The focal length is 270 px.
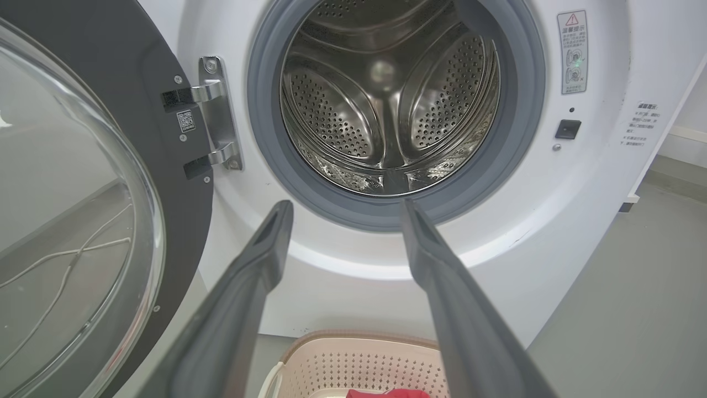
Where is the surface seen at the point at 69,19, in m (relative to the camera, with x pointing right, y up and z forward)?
(-0.204, 0.125, 0.182)

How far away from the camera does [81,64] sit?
0.639 feet

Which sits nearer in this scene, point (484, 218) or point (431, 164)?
point (484, 218)

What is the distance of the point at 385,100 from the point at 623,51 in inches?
19.27

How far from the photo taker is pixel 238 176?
0.388 meters

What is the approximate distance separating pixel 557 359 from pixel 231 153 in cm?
73.5

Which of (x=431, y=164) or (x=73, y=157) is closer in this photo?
(x=73, y=157)

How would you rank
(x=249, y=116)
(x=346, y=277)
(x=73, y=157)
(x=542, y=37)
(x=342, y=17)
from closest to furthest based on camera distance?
(x=73, y=157), (x=542, y=37), (x=249, y=116), (x=346, y=277), (x=342, y=17)

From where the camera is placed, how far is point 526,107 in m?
0.301

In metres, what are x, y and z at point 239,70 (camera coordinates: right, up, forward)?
(-0.131, 0.142, 0.314)

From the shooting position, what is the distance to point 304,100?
0.725 meters

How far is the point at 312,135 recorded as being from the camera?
2.524ft

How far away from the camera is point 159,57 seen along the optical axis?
245mm

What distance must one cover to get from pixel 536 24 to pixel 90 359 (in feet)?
1.668

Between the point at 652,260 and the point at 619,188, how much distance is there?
2.582 ft

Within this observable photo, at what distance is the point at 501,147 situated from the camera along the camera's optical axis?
1.099 ft

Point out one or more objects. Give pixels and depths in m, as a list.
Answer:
- drum (387,94): 0.687 m
- open door (71,210): 0.214 m
- basket (359,365): 0.473 m

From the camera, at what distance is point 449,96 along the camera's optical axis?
689mm
